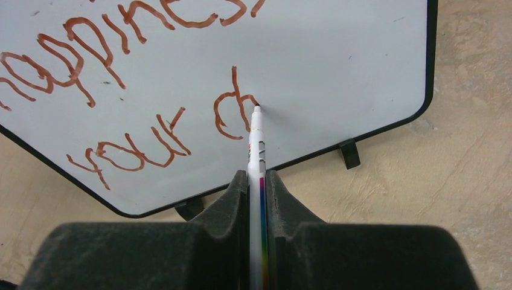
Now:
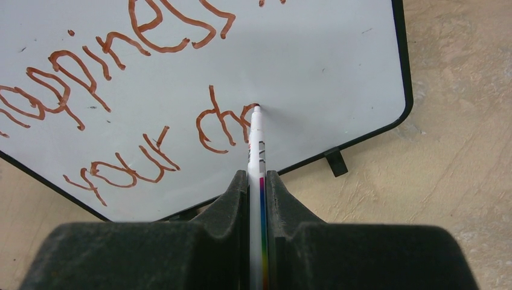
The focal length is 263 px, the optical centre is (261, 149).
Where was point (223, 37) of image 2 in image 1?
[253, 15]
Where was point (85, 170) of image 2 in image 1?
[91, 150]
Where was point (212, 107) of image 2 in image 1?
[232, 90]
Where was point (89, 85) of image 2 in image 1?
[104, 58]
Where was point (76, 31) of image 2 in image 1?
out of view
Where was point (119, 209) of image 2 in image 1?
[123, 194]
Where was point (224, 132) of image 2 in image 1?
[241, 117]
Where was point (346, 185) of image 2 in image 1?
[357, 177]
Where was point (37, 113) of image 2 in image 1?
[44, 86]
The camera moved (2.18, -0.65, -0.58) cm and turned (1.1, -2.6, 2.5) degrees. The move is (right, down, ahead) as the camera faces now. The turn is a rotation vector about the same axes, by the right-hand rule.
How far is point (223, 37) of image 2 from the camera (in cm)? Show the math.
Match in image 1: (253, 15)
Lens distortion: small
Without the rotation = (253, 15) rotated by (-1.1, 2.6, -2.5) degrees = (259, 22)
Parallax in x = 259 - 223 = 36 px
Pixels from centre = 259 - 261 = -2 px
Depth = (focal length · move right - pixels from centre · move ahead) / parallax = (263 · 2.18 - (-2) · (-0.58)) / 36 = (573.34 - 1.16) / 36 = 572.18 / 36 = 15.9 cm
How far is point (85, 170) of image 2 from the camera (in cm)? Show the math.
Match in image 1: (91, 150)
Lens distortion: small
Without the rotation = (91, 150) rotated by (-1.1, 2.6, -2.5) degrees = (108, 162)
Parallax in x = 108 - 85 = 23 px
Pixels from centre = 108 - 261 = -153 px
Depth = (focal length · move right - pixels from centre · move ahead) / parallax = (263 · 2.18 - (-153) · (-0.58)) / 23 = (573.34 - 88.74) / 23 = 484.6 / 23 = 21.1 cm
